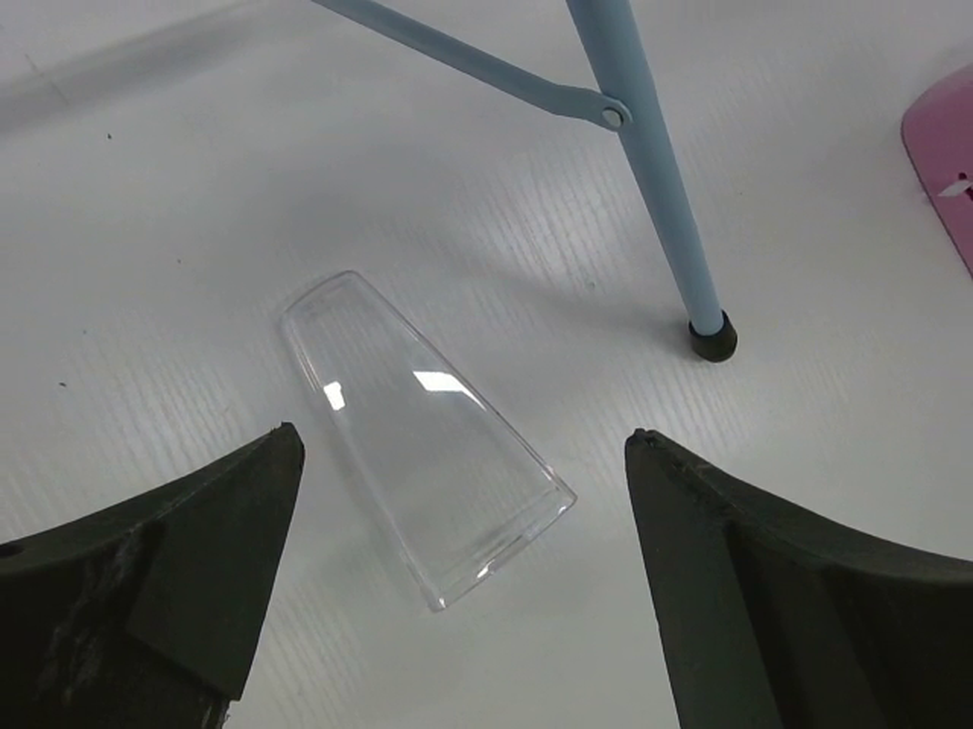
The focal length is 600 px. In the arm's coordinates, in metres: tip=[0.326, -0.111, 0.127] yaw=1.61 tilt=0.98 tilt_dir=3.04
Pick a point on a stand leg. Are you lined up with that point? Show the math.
Stand leg: at (605, 26)
Spot straight below the gripper: (422, 437)
Error right in the picture ≈ 0.029 m
Error up in the picture ≈ 0.100 m
Picture right, in the arm's axes = (cos(yaw), sin(yaw)) = (cos(1.61), sin(1.61)) = (-0.039, 0.999)
Picture up, in the arm's axes = (-sin(yaw), cos(yaw)) = (-0.999, -0.039)
Move = error right × picture right + error up × picture up = 0.029 × (-0.039, 0.999) + 0.100 × (-0.999, -0.039) = (-0.101, 0.025) m
New position = tip + move = (0.326, -0.111) + (-0.101, 0.025) = (0.225, -0.086) m
Length of the move = √((-0.101)² + 0.025²) = 0.104 m
Lined up (within 0.02 m)? 0.104 ≥ 0.02, so no
